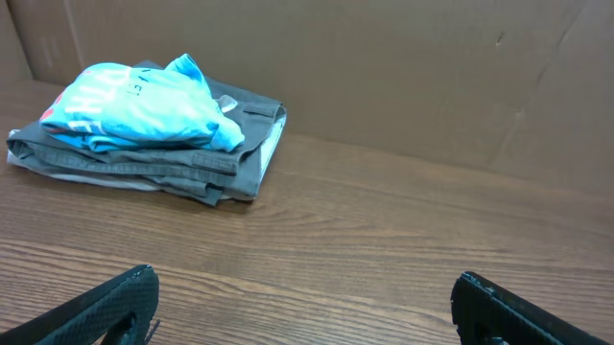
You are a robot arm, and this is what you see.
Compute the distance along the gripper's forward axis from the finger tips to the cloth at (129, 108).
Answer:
The cloth at (129, 108): 256 millimetres.
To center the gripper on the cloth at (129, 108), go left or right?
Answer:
Looks like left.
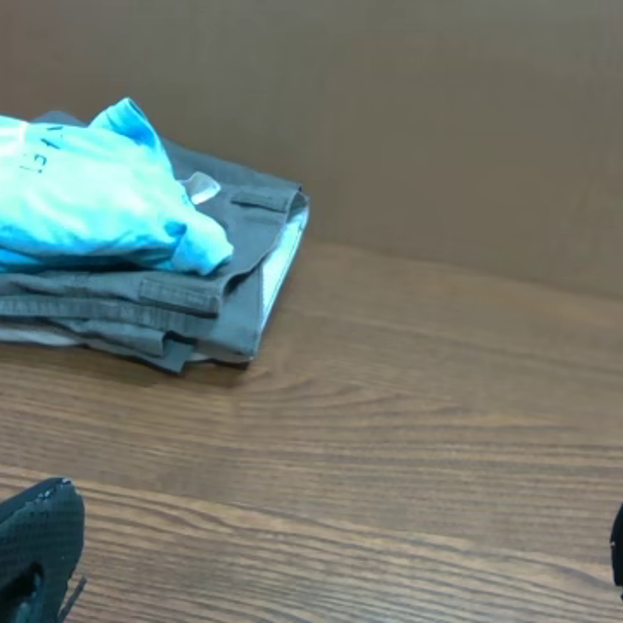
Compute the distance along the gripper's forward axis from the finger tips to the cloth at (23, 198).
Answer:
The cloth at (23, 198): 253 millimetres.
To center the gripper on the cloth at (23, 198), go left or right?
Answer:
Looks like left.
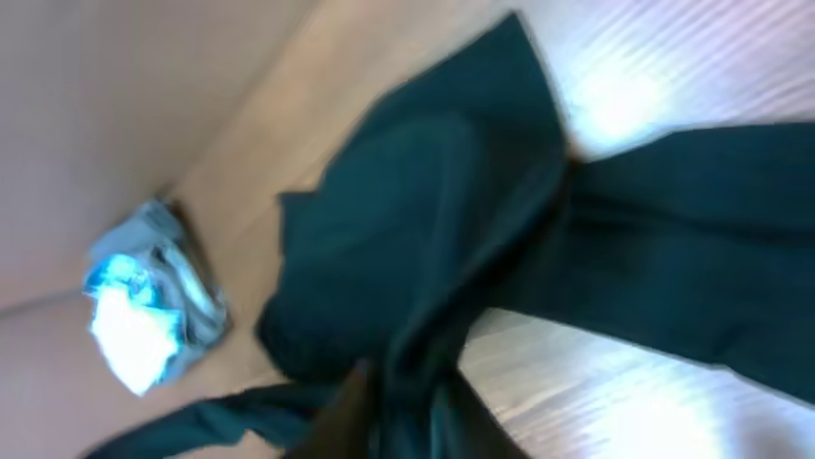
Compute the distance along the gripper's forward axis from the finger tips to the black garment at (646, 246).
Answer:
The black garment at (646, 246): 248 millimetres.
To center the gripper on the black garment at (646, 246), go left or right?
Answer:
Looks like right.
